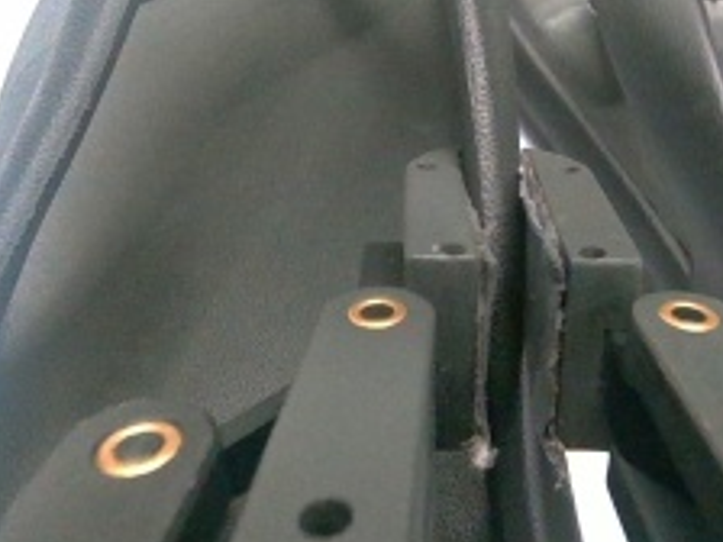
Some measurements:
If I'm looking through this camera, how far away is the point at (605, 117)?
7.4 inches
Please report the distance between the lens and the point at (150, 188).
6.3 inches
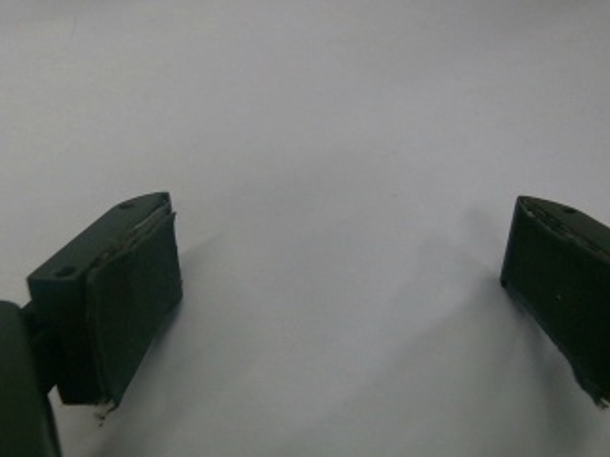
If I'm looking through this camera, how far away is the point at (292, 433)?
3.3 inches
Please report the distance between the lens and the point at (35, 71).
5.9 inches
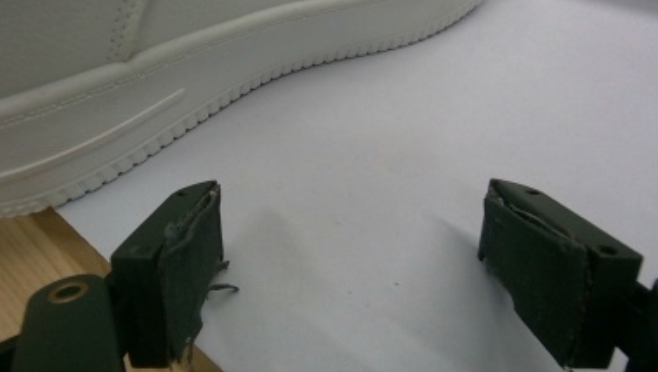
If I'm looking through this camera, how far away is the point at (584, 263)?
2.4 inches
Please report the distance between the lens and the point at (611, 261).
2.3 inches
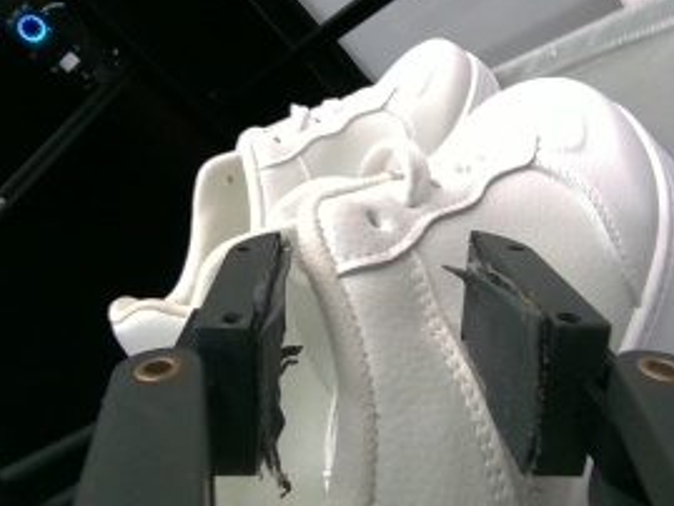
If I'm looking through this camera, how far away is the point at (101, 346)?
46.9 inches
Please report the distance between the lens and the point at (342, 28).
46.9 inches
